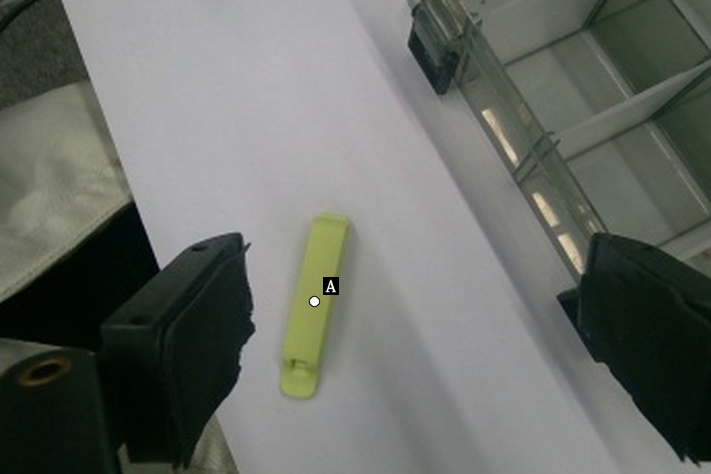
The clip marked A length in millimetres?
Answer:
67mm
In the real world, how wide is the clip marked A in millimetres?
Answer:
13mm
